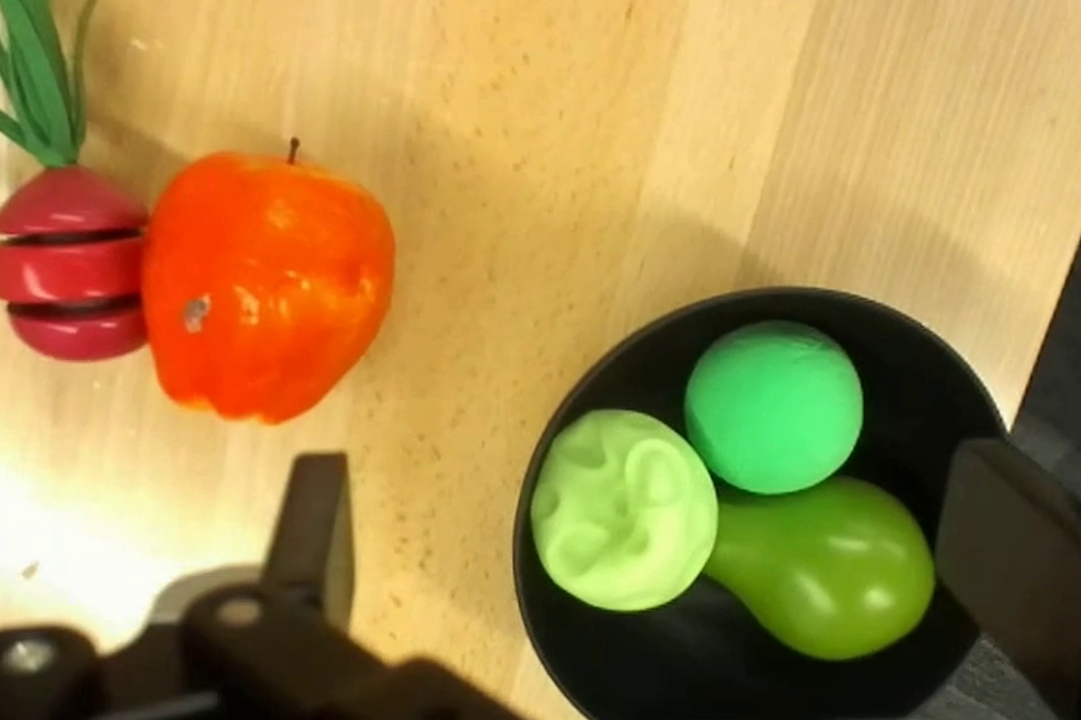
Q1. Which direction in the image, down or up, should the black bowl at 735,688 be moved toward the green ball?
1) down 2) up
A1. 2) up

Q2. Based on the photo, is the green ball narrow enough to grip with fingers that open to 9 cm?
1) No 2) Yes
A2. 2) Yes

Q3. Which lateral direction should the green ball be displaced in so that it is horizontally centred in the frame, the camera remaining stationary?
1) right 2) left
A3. 2) left

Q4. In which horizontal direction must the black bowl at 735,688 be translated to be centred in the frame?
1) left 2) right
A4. 1) left

